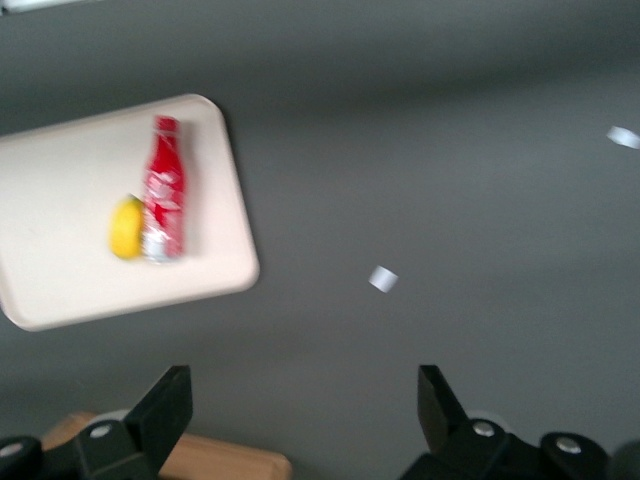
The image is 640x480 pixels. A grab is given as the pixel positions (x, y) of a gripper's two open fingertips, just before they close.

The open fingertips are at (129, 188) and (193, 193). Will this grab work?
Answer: Yes

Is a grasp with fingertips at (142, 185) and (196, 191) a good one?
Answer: Yes

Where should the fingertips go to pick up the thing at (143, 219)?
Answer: [[126, 194], [189, 208]]

